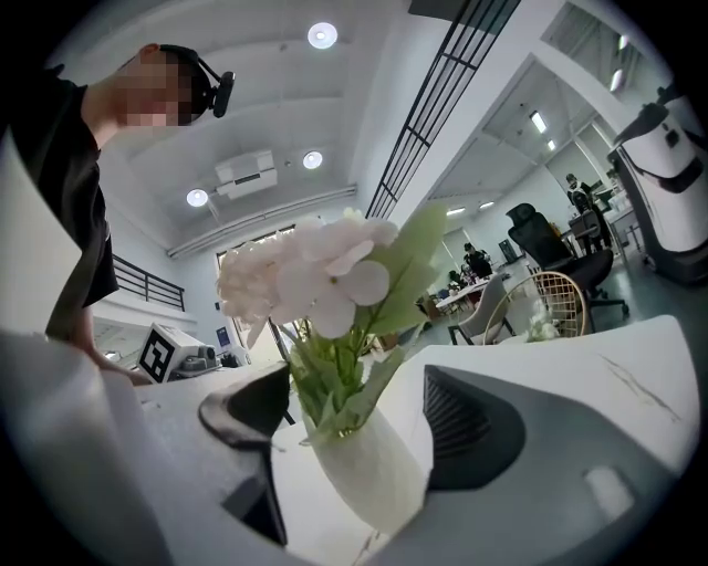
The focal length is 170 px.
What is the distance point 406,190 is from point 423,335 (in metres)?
3.297

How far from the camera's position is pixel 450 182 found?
10.084 ft

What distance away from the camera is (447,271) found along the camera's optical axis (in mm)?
5548

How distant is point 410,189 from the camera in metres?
3.120

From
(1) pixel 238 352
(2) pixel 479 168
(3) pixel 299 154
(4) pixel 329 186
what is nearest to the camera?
(2) pixel 479 168

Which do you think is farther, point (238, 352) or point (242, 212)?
point (242, 212)

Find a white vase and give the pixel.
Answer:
[370,470]

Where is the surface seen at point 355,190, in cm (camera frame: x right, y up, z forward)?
(1.1, 320.5, 542.8)

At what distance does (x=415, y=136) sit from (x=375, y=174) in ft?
5.683

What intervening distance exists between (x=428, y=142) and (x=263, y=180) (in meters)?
4.168

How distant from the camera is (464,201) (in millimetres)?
4250

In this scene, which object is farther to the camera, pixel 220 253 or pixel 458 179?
pixel 220 253

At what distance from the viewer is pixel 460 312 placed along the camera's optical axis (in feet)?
13.008

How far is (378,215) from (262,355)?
5.218 meters

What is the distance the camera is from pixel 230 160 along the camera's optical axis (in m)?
2.951

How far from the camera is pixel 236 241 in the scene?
176.98 inches

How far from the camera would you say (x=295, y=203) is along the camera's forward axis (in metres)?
4.851

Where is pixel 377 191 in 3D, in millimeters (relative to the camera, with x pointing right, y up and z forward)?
(618, 2495, 4266)
